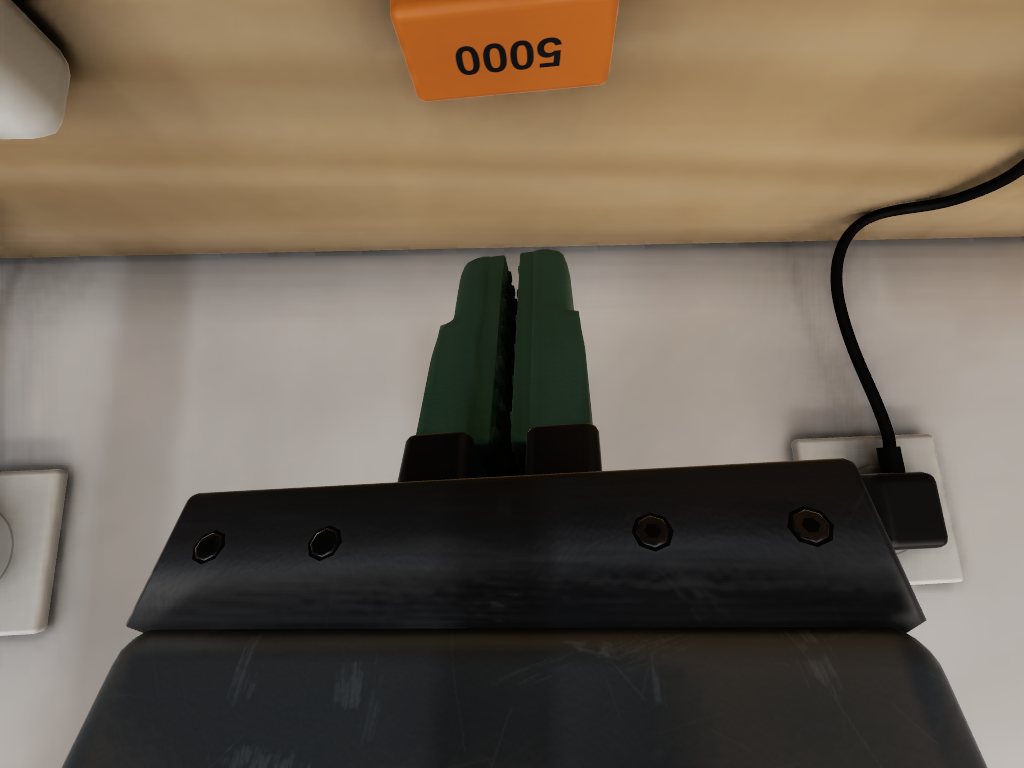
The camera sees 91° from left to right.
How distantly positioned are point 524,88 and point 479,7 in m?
0.029

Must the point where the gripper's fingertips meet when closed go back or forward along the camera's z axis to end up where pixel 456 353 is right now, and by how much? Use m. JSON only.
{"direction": "back", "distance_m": 0.034}

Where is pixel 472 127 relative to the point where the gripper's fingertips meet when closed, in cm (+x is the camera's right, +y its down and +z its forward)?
(-2.0, -9.0, 8.2)

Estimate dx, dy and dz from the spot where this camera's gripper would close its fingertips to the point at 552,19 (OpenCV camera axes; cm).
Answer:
(0.7, -7.7, 0.2)

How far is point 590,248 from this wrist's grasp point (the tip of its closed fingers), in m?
0.212

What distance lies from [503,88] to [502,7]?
0.085 feet

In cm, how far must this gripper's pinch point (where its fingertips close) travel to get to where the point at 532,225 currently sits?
17.9

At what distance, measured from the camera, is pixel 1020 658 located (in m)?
0.282

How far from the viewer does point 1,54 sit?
14.1cm

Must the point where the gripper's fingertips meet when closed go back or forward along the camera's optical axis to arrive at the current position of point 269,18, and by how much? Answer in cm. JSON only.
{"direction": "forward", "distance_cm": 3.0}

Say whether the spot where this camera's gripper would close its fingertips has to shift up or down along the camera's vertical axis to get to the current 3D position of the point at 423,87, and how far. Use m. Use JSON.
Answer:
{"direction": "up", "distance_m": 0.071}

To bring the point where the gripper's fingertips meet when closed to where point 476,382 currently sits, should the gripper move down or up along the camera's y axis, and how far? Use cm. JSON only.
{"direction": "down", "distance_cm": 1.8}

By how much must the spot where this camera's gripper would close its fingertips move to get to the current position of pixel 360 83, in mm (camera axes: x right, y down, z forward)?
(-60, -93, 57)

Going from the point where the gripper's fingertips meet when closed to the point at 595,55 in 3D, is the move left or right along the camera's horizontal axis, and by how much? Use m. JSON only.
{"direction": "right", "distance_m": 0.020}

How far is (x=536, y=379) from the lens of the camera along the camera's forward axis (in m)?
0.088

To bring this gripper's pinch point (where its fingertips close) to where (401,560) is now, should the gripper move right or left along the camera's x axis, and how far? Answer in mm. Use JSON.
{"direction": "left", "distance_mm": 18}

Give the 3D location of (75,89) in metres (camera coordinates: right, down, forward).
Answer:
(-0.160, -0.108, 0.184)

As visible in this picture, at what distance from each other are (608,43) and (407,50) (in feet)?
0.184

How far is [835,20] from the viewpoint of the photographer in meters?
0.169

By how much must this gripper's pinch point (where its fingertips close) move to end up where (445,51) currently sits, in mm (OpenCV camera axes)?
(-22, -74, 10)
